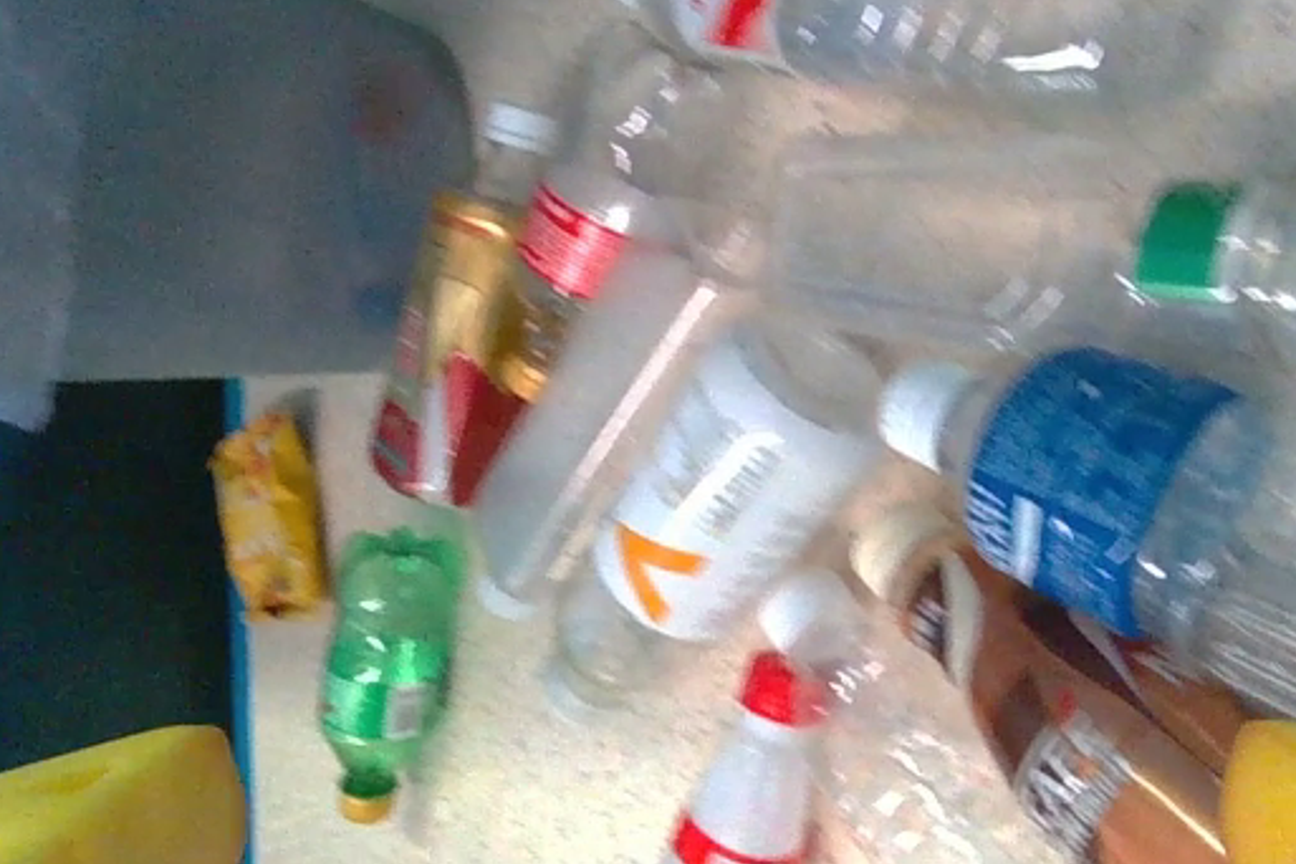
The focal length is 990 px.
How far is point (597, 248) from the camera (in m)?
0.37
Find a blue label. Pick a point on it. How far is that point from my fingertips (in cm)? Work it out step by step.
Where the fingertips would meet: at (728, 776), depth ~ 9.3 cm
Blue label: at (1082, 448), depth ~ 22.4 cm
Ahead = object depth - fingertip depth = 22.4 - 9.3 = 13.1 cm
Right of the fingertips ~ 8.2 cm
Down from the fingertips ~ -2.6 cm
Distance = sqrt(ahead**2 + right**2 + down**2) = sqrt(13.1**2 + 8.2**2 + (-2.6)**2) = 15.7 cm
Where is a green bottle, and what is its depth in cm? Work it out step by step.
Location: (387, 675)
Edge pixels: (359, 822), (410, 531)
Apparent size = sqrt((410 - 359)**2 + (822 - 531)**2) = 295 px
True size ~ 16.2 cm
Distance from the camera = focal length * true size / apparent size = 990 * 16.2 / 295 = 54.4 cm
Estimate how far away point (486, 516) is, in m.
0.41
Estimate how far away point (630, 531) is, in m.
0.33
